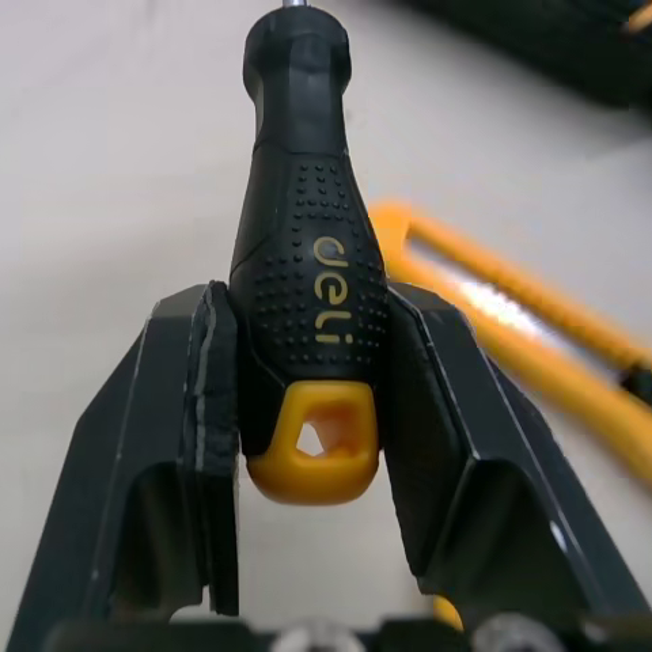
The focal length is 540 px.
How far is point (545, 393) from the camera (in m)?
0.160
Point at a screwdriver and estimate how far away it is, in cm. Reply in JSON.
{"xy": [310, 299], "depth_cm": 7.6}
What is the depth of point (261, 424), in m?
0.075
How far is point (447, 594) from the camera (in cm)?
6.7
